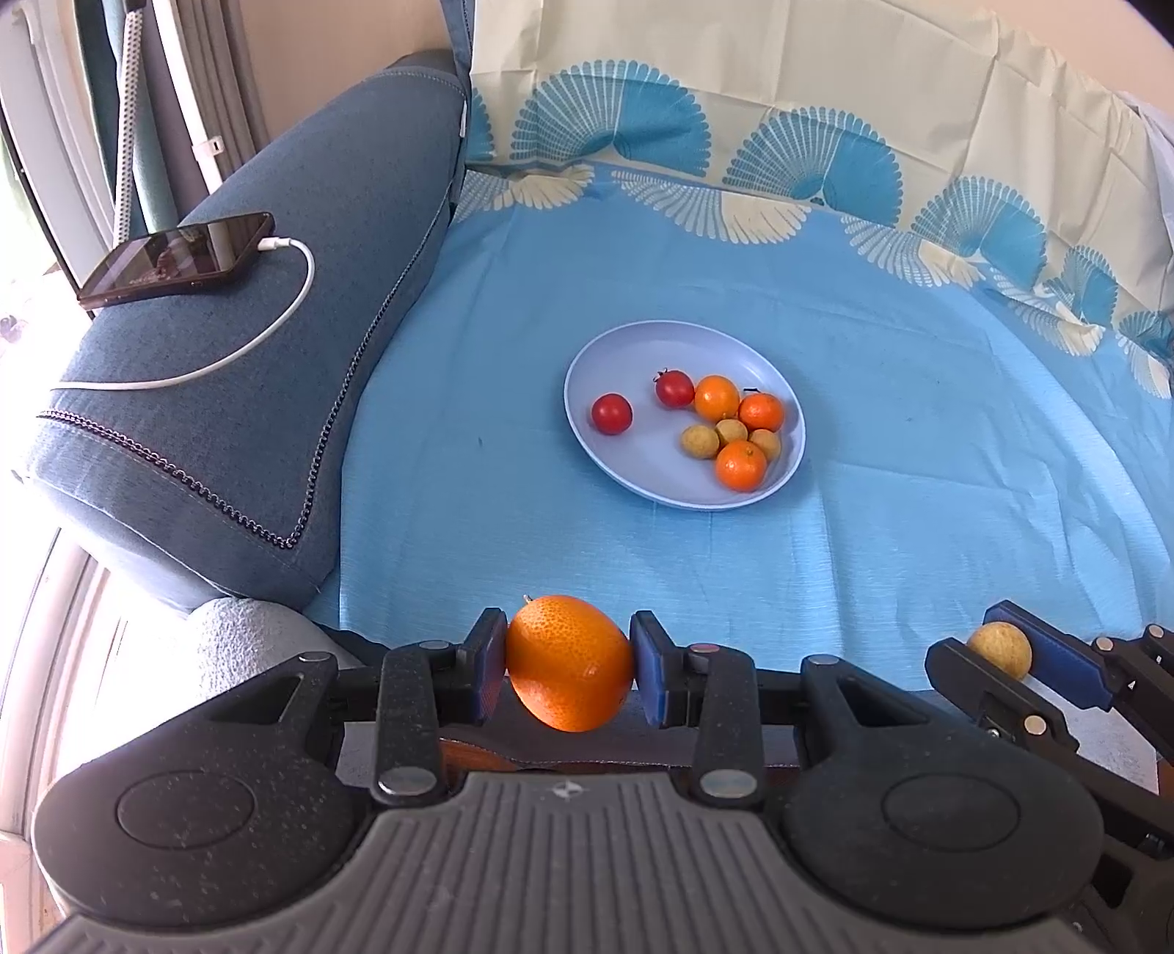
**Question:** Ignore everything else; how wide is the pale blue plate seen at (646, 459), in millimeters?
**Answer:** about 196 millimeters

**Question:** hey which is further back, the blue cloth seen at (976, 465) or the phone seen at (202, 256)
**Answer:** the blue cloth

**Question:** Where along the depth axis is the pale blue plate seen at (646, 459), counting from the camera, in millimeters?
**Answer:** about 408 millimeters

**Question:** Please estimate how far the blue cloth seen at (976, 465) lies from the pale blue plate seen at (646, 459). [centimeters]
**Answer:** about 34 centimeters

